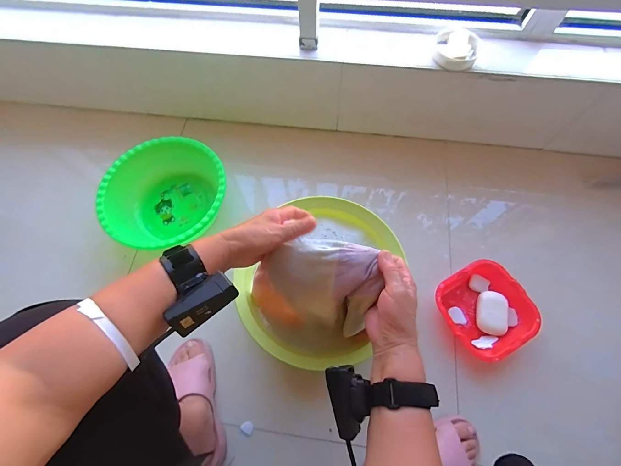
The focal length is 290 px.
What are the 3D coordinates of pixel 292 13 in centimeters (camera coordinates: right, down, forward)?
(-4.6, -56.8, 74.0)

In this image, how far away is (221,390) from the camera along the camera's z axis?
66.0 cm

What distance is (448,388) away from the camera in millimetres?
629

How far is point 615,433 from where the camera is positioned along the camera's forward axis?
0.640m

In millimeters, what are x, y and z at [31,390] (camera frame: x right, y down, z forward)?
(-201, 113, 206)

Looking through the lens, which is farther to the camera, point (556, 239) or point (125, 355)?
point (556, 239)

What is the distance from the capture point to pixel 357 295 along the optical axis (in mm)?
385

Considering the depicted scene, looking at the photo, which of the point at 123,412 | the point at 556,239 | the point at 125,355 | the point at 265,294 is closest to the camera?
the point at 125,355

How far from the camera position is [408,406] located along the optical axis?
29.6cm

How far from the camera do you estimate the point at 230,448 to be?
0.582 m

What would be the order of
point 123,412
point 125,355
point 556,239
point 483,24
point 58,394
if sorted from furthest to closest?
point 556,239, point 483,24, point 123,412, point 125,355, point 58,394

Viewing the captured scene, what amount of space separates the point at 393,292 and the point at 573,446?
787 mm

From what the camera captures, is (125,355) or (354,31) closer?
(125,355)

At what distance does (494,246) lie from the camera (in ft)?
4.559

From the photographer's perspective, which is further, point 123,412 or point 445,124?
point 445,124

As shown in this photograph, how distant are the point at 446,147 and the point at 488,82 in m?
0.182

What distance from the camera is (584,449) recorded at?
2.211 feet

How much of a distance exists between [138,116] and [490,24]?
1044 millimetres

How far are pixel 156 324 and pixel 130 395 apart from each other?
0.140 meters

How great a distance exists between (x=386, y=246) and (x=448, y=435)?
0.383 m

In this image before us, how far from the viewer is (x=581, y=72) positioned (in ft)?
2.157

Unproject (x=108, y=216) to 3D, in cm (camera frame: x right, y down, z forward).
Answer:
(-48.8, -4.1, 69.3)

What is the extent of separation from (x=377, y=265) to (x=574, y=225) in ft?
3.886
